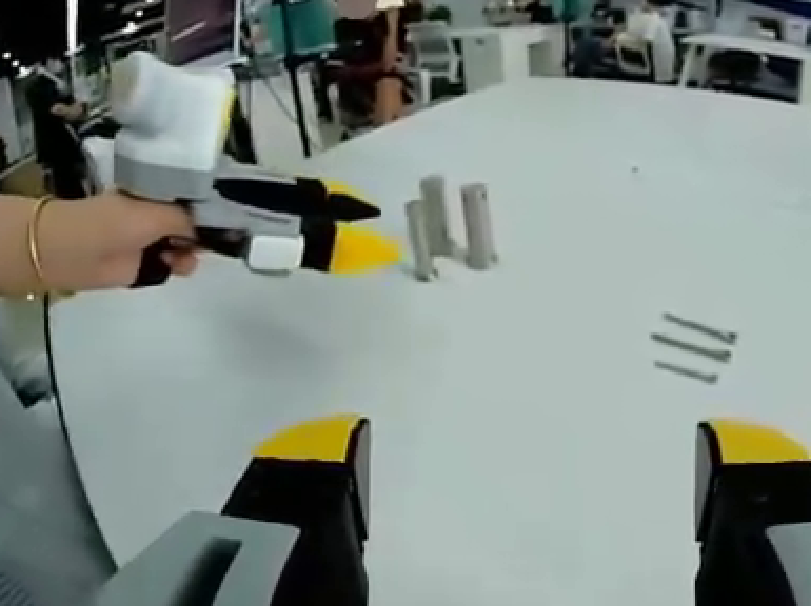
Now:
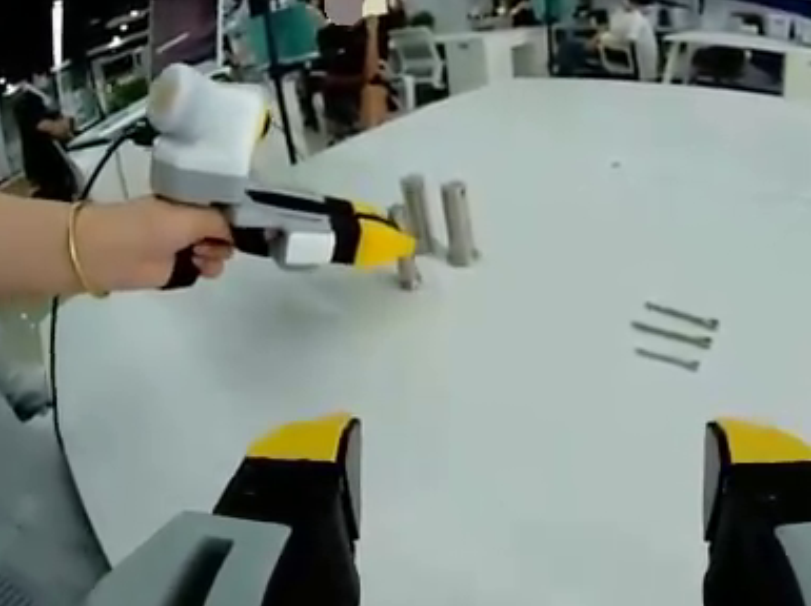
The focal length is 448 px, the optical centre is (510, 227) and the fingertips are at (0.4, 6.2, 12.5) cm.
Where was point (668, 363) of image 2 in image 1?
[687, 375]
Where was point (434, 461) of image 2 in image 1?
[447, 464]
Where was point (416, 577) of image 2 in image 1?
[420, 576]
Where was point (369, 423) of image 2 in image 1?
[378, 423]
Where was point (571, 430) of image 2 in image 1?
[587, 440]
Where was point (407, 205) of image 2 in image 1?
[426, 205]
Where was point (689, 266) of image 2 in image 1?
[707, 276]
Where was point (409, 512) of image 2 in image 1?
[415, 511]
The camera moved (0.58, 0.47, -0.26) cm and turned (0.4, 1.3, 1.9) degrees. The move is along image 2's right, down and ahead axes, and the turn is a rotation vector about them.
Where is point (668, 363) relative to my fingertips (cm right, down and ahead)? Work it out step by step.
Same point in image 1: (687, 375)
Lens distortion: large, but it mostly cancels out here
Corrected for the turn = (687, 375) rotated by (-0.4, -1.3, -1.9) degrees = (681, 371)
Parallax in x = 681 - 668 = 13 px
Pixels from centre = 681 - 510 = 171 px
Depth = (focal length * move right - pixels from centre * move ahead) / parallax = (448 * 0.58 - 171 * (-0.26)) / 13 = (259.84 - (-44.46)) / 13 = 304.3 / 13 = 23.4 cm
Right of the camera: about 8.9 cm
Down from the camera: about 7.7 cm
From the fingertips = (right, down, depth) - fingertips = (8.9, 7.7, 23.4) - (0.4, 6.2, 12.5) = (8.5, 1.5, 10.9) cm
Between the fingers? no
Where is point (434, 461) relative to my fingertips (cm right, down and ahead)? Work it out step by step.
Same point in image 1: (447, 464)
Lens distortion: too large to triangulate
Estimated depth: about 19.2 cm
Right of the camera: about -3.7 cm
Down from the camera: about 11.3 cm
From the fingertips = (right, down, depth) - fingertips = (-3.7, 11.3, 19.2) - (0.4, 6.2, 12.5) = (-4.1, 5.1, 6.7) cm
Between the fingers? no
